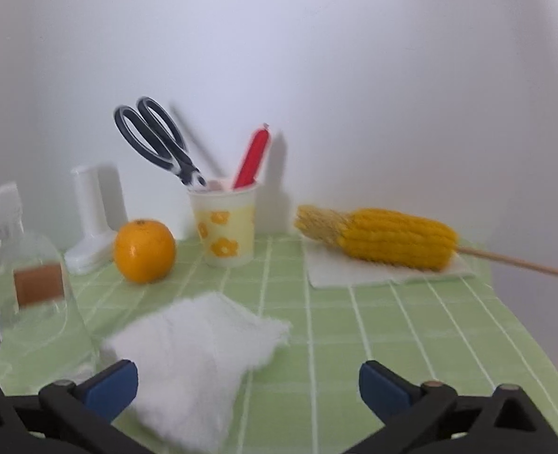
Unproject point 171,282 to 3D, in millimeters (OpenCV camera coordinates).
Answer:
(-100, 51, 313)

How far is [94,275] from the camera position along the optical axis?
1.109 ft

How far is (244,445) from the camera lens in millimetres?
147

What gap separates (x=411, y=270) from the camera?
29.5 cm

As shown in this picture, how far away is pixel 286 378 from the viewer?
0.195 meters

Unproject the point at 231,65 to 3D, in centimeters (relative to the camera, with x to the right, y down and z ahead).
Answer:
(-4.5, -16.8, 33.3)

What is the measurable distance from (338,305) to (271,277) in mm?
72

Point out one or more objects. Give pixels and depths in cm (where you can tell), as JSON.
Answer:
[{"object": "flowered paper cup", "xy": [227, 226], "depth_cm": 31.7}, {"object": "corn cob", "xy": [389, 237], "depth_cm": 30.2}, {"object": "white plastic holder", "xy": [93, 228], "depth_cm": 37.2}, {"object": "crumpled white paper towel", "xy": [197, 360]}]

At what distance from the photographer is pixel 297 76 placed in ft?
1.098

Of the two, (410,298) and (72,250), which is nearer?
(410,298)

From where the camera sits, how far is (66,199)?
1.321ft

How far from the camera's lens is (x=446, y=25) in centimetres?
29.4

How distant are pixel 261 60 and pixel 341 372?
0.968ft

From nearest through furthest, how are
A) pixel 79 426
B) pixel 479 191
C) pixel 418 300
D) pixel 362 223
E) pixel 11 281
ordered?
pixel 79 426
pixel 11 281
pixel 418 300
pixel 362 223
pixel 479 191

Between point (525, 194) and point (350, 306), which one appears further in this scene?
point (525, 194)

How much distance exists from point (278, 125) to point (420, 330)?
24.5cm

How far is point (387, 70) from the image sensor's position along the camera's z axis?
0.325 m

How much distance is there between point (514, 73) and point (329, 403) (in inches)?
15.34
